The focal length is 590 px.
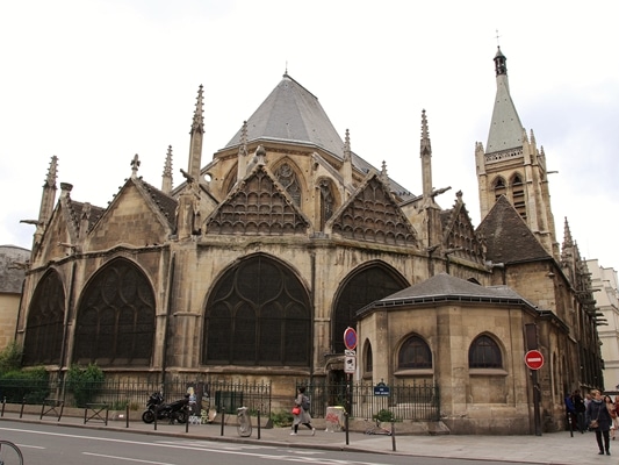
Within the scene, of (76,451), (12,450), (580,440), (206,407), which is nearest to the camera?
(12,450)

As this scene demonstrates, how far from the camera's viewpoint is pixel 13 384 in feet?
72.3

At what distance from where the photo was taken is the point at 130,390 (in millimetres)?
20725

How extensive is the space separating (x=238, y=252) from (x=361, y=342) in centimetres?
598

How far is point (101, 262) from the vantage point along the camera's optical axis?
77.1 ft

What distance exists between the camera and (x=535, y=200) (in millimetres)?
52566

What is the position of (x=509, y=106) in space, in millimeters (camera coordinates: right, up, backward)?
(20601, 12993, -61030)

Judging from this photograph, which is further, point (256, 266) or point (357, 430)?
point (256, 266)

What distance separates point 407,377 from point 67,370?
13.2m

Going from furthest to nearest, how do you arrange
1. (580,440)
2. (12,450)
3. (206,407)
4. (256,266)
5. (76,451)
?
(256,266), (206,407), (580,440), (76,451), (12,450)

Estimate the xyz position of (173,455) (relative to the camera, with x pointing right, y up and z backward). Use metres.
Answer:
(-2.17, -3.56, -9.53)

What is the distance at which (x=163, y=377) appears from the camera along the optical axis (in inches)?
804

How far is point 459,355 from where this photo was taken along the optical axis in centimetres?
1583

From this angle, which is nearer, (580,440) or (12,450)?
(12,450)

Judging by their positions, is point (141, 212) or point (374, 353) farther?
point (141, 212)

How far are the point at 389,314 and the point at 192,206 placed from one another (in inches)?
359

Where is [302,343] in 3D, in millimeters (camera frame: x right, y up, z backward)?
(-247, -3964, -21238)

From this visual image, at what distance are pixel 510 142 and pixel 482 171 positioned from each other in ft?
13.3

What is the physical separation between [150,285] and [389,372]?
1001 centimetres

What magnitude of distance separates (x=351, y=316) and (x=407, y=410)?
262 inches

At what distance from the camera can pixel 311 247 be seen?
72.3 feet

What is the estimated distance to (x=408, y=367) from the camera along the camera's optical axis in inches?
651

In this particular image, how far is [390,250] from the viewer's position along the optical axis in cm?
2317
